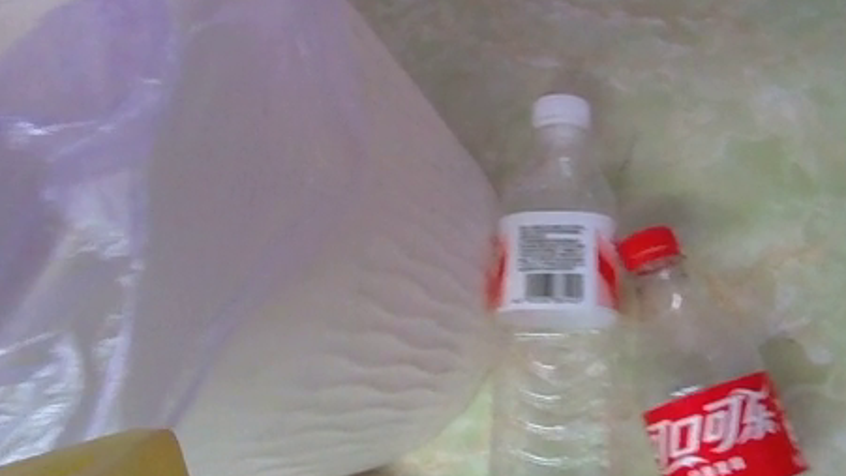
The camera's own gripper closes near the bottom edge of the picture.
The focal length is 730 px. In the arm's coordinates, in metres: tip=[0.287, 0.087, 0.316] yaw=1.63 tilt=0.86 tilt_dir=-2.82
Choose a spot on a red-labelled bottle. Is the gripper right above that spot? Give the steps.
Red-labelled bottle: at (717, 443)
Where the gripper would land: (712, 461)
Gap right in the image ≈ 0.002 m
Gap up in the image ≈ 0.008 m
Image right, in the arm's axes = (cos(yaw), sin(yaw)) = (cos(1.63), sin(1.63)) = (-0.059, 0.998)
Image up, in the arm's axes = (-sin(yaw), cos(yaw)) = (-0.998, -0.059)
Move = gap right × image right + gap up × image up = 0.002 × (-0.059, 0.998) + 0.008 × (-0.998, -0.059) = (-0.008, 0.002) m
New position = tip + move = (0.287, 0.087) + (-0.008, 0.002) = (0.279, 0.089) m
Distance to move = √((-0.008)² + 0.002²) = 0.008 m
Lined up (within 0.02 m)? 0.008 < 0.02, so yes
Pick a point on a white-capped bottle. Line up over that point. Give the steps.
White-capped bottle: at (552, 340)
Where the gripper would land: (712, 461)
Gap right in the image ≈ -0.075 m
Gap up in the image ≈ 0.060 m
Image right, in the arm's axes = (cos(yaw), sin(yaw)) = (cos(1.63), sin(1.63)) = (-0.059, 0.998)
Image up, in the arm's axes = (-sin(yaw), cos(yaw)) = (-0.998, -0.059)
Move = gap right × image right + gap up × image up = -0.075 × (-0.059, 0.998) + 0.060 × (-0.998, -0.059) = (-0.055, -0.078) m
New position = tip + move = (0.287, 0.087) + (-0.055, -0.078) = (0.232, 0.009) m
Distance to move = √((-0.055)² + (-0.078)²) = 0.095 m
Already lined up (within 0.02 m)? 0.095 ≥ 0.02, so no
